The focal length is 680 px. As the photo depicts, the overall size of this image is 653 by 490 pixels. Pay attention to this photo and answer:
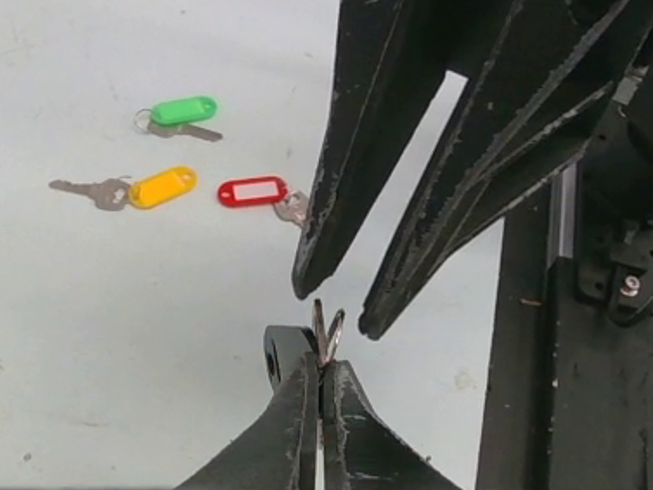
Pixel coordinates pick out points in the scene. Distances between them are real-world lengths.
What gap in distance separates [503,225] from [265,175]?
6.88 inches

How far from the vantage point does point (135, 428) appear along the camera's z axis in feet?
1.23

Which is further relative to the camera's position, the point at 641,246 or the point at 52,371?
the point at 641,246

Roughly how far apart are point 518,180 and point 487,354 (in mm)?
283

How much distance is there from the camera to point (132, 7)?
56.2 cm

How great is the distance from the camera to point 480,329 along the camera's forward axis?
441mm

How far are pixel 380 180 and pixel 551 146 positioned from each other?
45mm

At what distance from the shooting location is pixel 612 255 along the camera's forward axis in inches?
18.42

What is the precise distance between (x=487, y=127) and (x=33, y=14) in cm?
51.3

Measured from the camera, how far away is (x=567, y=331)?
1.450 feet

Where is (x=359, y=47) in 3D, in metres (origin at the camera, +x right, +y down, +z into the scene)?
(0.007, -0.039, 0.139)

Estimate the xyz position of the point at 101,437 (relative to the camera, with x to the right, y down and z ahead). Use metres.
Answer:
(-0.126, 0.108, 0.371)

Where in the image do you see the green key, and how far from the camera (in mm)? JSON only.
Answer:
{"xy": [182, 111], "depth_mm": 503}

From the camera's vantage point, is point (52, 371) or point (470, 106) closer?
point (470, 106)

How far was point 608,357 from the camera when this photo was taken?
0.43 m

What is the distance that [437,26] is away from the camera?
0.15 m

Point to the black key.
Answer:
[284, 354]

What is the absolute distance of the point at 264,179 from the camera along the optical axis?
1.574 feet

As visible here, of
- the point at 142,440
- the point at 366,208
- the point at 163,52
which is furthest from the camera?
the point at 163,52
